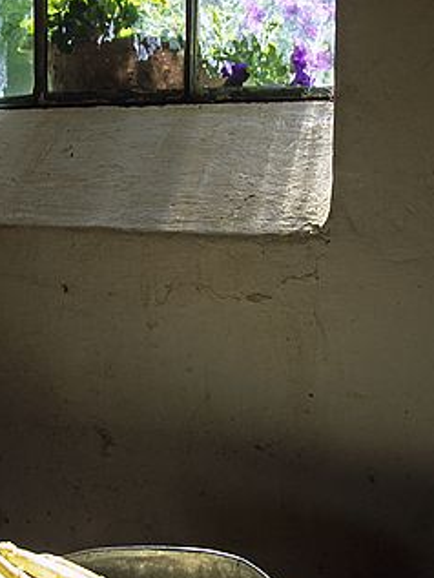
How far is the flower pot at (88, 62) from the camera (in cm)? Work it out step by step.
Edge pixels: (49, 73), (137, 63)
True size ≈ 12.0 cm
Apparent size = sqrt((137 - 49)^2 + (73 - 63)^2) = 89 px
Focal length ≈ 1010 px
Distance = focal length * true size / apparent size = 1010 * 12.0 / 89 = 136.2 cm
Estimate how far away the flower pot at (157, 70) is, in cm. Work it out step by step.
Edge pixels: (136, 70), (184, 70)
True size ≈ 6.2 cm
Apparent size = 184 - 136 = 48 px
Distance = focal length * true size / apparent size = 1010 * 6.2 / 48 = 130.5 cm
